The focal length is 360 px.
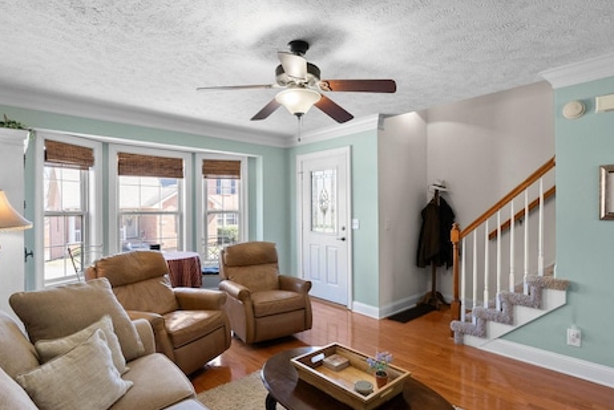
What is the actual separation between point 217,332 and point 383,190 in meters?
2.49

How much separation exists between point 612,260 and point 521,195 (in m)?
1.48

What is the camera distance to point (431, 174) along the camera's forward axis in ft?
16.1

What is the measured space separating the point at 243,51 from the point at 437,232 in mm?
3245

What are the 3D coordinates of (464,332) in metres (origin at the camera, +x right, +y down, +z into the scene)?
(1.50, 1.21, 3.29)

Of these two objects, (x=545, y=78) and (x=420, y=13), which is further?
(x=545, y=78)

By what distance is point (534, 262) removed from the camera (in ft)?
12.7

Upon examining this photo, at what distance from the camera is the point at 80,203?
14.0 feet

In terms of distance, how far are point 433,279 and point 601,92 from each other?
2779 mm

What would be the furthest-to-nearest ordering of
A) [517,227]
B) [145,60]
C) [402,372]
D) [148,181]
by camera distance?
[148,181] > [517,227] > [145,60] > [402,372]

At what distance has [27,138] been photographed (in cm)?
294

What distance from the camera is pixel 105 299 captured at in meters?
2.10

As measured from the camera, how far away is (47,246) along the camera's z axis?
392cm

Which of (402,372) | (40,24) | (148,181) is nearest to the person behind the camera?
(402,372)

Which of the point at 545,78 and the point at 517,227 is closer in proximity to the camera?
the point at 545,78

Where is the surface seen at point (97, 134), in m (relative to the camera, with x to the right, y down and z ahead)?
(-2.24, -0.76, 3.97)

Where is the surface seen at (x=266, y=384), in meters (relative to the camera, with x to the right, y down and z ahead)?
(-0.21, 0.97, 1.92)

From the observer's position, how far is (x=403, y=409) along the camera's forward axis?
1624 millimetres

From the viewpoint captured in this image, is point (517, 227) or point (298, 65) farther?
point (517, 227)

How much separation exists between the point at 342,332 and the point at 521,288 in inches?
71.2

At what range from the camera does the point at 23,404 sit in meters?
1.15

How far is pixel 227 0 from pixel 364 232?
10.1 ft

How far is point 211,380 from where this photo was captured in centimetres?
277
